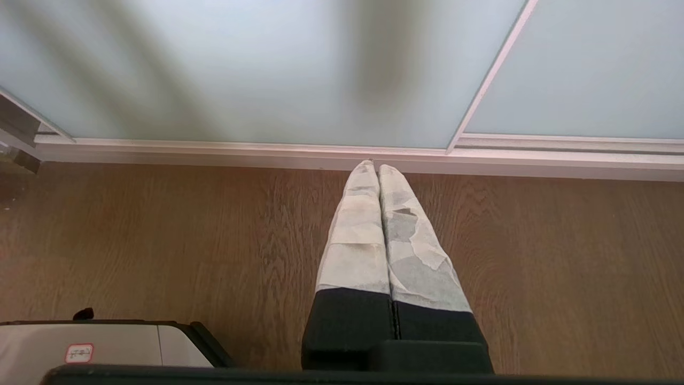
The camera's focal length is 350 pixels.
How far is point <94, 130> from me, looking through this camera (centimeters)? No need to be exact. Just the number. 71
does point <142, 207> sit closer to the lens than point <528, 30> does No.
Say the depth of point <582, 274>. [centimeters] No need to be exact. Just the number. 73
What depth would a depth sensor at the camera report for point <269, 351> (centimeters)? No need to be exact. Just the number. 66
Can you tell how far point <183, 274> is from the camera (centimeters)? No need to be exact. Just the number. 71
